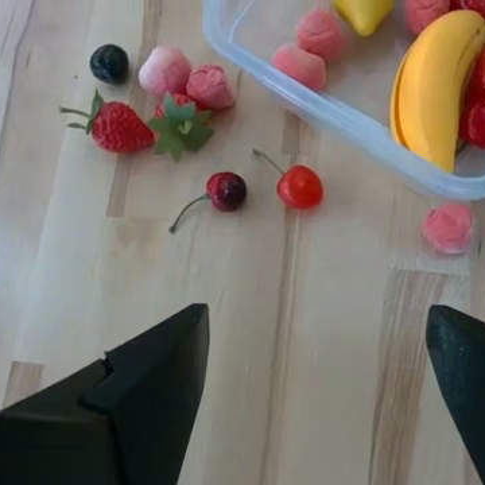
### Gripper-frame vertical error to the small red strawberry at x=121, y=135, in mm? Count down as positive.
-28

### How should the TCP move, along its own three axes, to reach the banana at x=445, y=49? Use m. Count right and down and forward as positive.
+0.075, -0.075, +0.149

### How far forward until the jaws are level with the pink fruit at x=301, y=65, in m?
0.171

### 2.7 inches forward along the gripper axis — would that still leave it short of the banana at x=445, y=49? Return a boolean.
true

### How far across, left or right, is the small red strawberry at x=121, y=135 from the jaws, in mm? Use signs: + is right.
-107

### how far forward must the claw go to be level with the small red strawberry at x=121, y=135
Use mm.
176

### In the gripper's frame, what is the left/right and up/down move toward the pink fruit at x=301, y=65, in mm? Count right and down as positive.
+1, -67

